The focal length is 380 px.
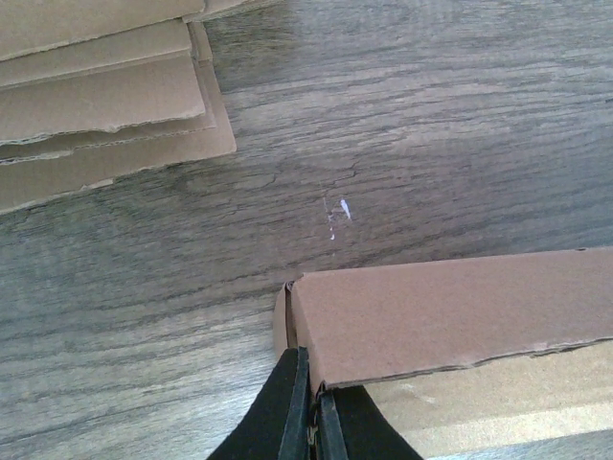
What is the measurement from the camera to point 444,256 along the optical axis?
213mm

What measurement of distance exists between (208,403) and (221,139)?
0.132 m

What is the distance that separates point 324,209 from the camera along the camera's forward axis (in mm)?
207

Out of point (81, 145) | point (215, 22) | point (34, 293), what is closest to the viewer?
point (81, 145)

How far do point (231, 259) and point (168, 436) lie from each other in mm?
91

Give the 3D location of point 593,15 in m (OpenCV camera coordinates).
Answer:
(0.189, -0.145, 0.248)

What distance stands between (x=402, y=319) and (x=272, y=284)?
111 millimetres

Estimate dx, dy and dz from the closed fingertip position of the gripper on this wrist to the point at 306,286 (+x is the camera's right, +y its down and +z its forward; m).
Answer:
(-0.002, -0.018, 0.024)

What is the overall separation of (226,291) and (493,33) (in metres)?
0.229

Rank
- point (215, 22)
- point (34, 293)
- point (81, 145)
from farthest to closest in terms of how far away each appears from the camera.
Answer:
point (215, 22), point (34, 293), point (81, 145)

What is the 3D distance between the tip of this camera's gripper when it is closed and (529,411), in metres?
0.058

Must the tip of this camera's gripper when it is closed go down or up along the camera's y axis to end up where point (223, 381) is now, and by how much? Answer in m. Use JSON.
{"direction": "down", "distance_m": 0.040}

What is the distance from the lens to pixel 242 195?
0.202 metres

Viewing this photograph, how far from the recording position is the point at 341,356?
81 mm

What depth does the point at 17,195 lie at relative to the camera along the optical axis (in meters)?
0.166

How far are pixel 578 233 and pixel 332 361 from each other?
21.7 centimetres

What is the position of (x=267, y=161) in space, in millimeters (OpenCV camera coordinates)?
(-23, -39, 206)

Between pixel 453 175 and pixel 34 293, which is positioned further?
pixel 453 175

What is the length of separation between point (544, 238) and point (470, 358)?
176mm

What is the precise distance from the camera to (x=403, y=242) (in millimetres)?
210

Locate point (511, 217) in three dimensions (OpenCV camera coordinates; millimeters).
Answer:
(120, -10, 221)

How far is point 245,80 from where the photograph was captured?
8.29 inches

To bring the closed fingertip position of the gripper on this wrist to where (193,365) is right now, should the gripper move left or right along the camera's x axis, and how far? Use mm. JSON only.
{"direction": "left", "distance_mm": 59}

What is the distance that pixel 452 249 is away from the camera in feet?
0.701

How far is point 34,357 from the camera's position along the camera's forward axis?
178mm

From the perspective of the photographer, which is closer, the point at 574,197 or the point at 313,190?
the point at 313,190
